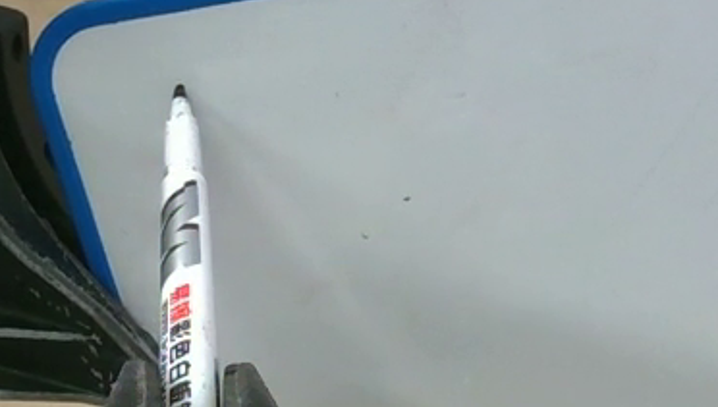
Query: How far apart, point to point, are point column 400, row 394 and point column 549, row 380? [centimeters] Digits only.
Result: 4.0
Query: How far apart, point to point, are point column 585, row 205 and point column 168, row 323? [centimeters] Digits only.
Result: 11.3
Query: How far apart, point to point, are point column 39, row 240 and point column 14, row 22? [centimeters] Digits only.
Result: 5.9
Query: So how far away from us is point column 39, row 240 in this picture? [centimeters] Digits only.
Result: 21.3
